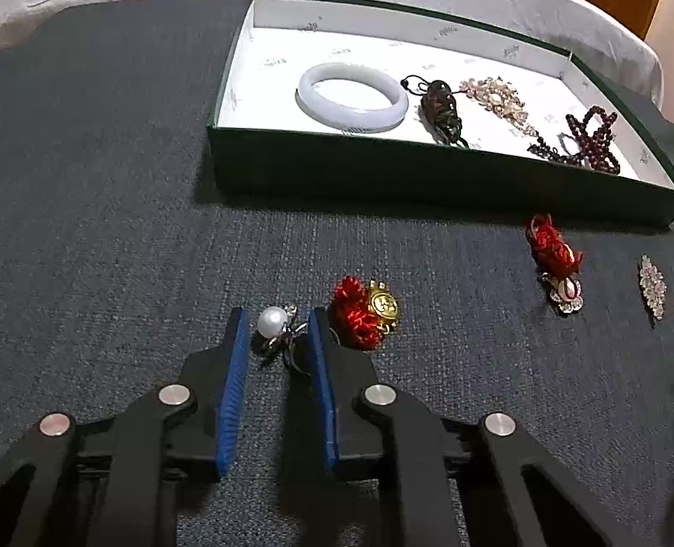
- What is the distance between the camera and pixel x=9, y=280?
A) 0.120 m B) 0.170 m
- A) 0.120 m
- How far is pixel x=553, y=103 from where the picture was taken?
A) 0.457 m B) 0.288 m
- B) 0.288 m
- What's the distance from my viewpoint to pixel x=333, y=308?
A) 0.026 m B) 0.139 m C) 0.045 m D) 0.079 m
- B) 0.139 m
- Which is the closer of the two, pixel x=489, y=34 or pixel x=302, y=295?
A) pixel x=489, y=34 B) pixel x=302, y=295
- B) pixel x=302, y=295
